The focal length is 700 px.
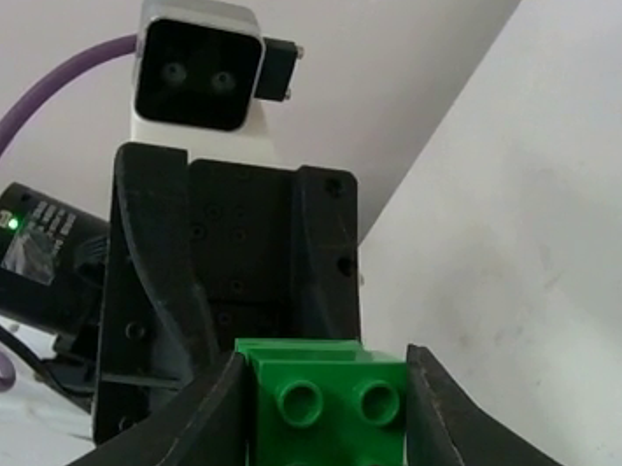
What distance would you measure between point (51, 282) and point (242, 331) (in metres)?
0.107

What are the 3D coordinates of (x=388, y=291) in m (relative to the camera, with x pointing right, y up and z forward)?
(0.068, -0.052, 0.605)

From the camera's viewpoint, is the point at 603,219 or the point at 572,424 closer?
the point at 572,424

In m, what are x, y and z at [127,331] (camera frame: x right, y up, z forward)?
(-0.059, -0.032, 0.224)

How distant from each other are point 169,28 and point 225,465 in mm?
174

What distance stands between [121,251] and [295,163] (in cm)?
51.9

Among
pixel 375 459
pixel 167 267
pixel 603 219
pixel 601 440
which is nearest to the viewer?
pixel 375 459

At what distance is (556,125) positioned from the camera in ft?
1.595

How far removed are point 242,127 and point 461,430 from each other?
19.9 centimetres

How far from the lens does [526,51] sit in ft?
1.883

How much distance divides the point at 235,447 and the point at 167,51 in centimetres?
16.8

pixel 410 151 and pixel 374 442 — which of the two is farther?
pixel 410 151

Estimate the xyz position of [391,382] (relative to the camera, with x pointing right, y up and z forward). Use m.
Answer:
(0.016, -0.029, 0.134)

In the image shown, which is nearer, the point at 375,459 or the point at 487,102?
the point at 375,459

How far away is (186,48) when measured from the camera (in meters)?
0.249

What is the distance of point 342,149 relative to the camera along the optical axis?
2.430 feet

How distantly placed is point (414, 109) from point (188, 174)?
529 millimetres

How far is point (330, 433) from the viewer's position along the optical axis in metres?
0.133

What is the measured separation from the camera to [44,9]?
64.0cm

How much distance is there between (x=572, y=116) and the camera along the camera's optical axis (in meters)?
0.474

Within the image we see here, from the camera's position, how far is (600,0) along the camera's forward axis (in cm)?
50.8

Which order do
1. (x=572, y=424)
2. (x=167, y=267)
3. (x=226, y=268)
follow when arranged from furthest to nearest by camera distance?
(x=572, y=424)
(x=226, y=268)
(x=167, y=267)

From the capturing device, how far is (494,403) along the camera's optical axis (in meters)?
0.409
